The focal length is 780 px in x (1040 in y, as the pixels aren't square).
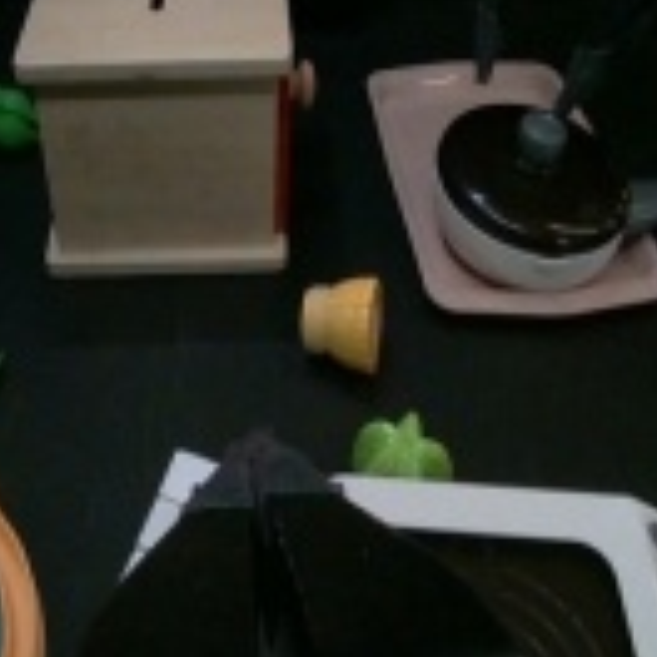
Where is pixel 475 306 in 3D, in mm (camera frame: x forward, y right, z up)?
(458, 82, 9)

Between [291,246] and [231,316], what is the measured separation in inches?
2.45

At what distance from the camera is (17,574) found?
0.184 metres

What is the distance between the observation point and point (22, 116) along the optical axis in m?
0.530

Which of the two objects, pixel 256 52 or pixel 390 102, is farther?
pixel 390 102

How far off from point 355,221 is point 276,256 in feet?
0.209

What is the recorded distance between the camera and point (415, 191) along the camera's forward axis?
20.71 inches

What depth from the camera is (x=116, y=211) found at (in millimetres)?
448

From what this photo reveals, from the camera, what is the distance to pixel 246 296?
46.1 cm

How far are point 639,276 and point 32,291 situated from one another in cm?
36.1

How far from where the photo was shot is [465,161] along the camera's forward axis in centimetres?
47.1

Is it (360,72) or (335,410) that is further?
(360,72)

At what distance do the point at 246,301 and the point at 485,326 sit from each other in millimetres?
138

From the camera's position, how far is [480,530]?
0.985 ft

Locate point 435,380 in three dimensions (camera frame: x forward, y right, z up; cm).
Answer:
(43.0, 5.7, -2.1)

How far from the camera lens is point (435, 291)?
465 mm

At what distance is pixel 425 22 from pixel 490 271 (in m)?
0.255

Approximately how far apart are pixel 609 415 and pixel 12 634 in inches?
13.07

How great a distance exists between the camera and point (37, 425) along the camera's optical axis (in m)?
0.393

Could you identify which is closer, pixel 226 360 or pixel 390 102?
pixel 226 360

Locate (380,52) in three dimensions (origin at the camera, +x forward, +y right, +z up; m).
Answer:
(0.630, 0.040, 0.164)
